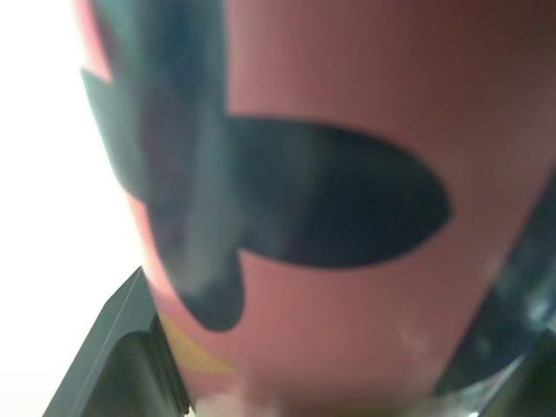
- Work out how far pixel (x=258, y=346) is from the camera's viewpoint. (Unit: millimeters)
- Approx. 59mm.
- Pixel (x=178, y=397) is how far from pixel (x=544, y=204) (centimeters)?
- Approx. 7.1cm.
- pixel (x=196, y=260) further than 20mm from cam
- Yes.
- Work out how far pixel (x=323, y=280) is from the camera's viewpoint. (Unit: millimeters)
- Approx. 48mm.
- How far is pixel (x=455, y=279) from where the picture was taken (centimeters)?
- Approx. 4.7cm.
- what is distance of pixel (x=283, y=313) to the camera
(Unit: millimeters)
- Approx. 53mm.
